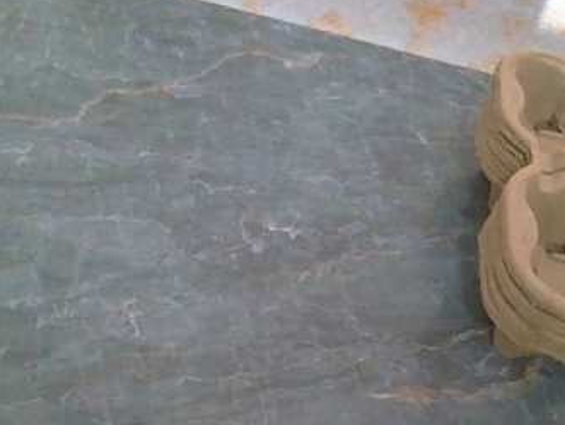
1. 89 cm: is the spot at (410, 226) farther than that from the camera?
nope
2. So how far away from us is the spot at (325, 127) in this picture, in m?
0.481
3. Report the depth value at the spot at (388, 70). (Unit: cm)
53.6
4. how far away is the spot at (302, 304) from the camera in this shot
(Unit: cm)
37.7
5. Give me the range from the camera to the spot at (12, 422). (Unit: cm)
31.4
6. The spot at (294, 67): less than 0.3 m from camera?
nope
